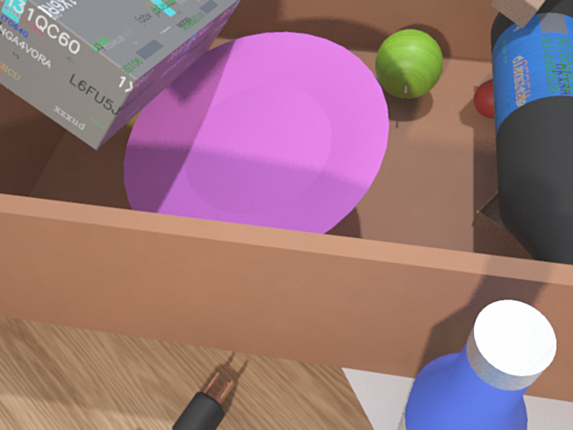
Q1. For this image, determine the depth of the plug seen at x=204, y=409. Tell me briefly.
A1. Somewhere near 0.400 metres.

Q2. Find the distance between the plate seen at x=261, y=136 and the camera. Tell me briefly.
A2. Roughly 0.469 metres from the viewpoint.

Q3. How far is the bottle seen at x=483, y=374 from me, looking through this camera? Tell me briefly.
A3. It's roughly 0.212 metres from the lens.

